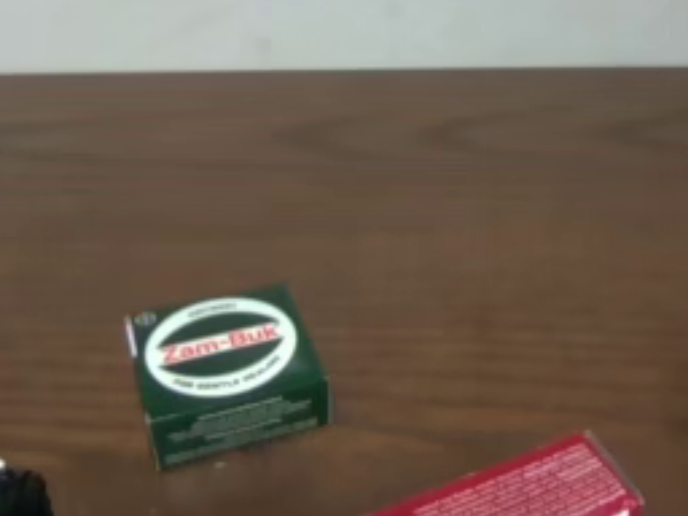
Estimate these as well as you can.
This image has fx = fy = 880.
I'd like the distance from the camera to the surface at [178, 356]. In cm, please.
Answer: about 33.2 centimetres
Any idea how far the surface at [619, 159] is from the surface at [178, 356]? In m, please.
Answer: about 0.290 metres
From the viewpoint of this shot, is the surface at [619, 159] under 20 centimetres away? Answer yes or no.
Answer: no
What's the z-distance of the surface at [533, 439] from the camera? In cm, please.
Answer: about 32.4 centimetres
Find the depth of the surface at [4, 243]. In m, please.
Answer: about 0.449 metres
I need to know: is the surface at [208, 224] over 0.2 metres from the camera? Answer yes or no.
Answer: yes
